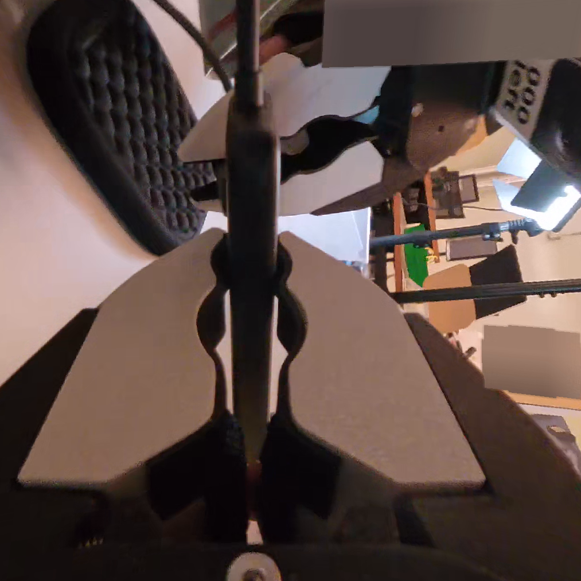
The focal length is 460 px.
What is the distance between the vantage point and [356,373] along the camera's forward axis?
84mm

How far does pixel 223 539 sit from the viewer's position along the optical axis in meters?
0.100

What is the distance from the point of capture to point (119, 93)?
0.897 feet

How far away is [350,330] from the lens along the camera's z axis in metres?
0.092

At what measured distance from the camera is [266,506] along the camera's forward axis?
4.08 inches

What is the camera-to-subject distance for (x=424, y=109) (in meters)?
0.205

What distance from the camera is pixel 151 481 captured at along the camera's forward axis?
6.6cm

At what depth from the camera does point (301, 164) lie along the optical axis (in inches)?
7.72

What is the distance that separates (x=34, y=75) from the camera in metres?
0.232
